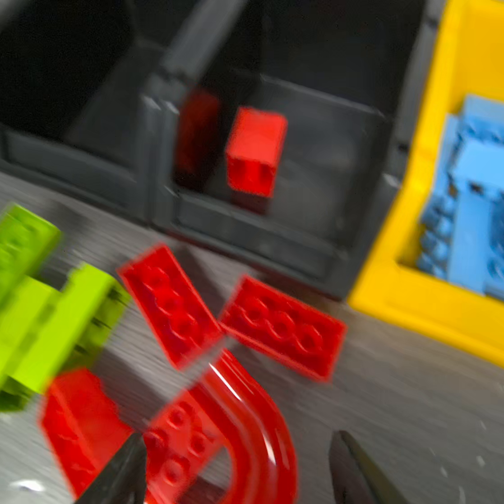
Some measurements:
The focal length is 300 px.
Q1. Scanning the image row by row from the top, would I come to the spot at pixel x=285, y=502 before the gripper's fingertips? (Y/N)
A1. N

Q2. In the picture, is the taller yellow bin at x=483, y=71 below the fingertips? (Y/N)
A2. N

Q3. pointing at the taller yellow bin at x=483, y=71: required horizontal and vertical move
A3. 0.155 metres right / 0.107 metres up

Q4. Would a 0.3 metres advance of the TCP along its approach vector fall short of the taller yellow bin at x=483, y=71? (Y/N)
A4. N

